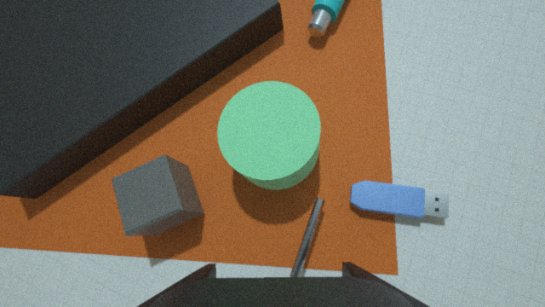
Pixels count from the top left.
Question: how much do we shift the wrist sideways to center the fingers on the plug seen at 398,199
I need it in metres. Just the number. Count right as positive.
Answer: +0.061

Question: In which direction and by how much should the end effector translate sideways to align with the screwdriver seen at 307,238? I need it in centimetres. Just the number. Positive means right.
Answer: +1.4

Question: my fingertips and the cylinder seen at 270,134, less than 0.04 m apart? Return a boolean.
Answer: False

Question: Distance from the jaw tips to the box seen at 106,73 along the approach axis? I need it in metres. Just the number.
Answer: 0.024

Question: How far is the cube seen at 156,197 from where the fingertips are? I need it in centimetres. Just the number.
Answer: 7.1

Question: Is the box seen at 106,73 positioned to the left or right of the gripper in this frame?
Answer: left

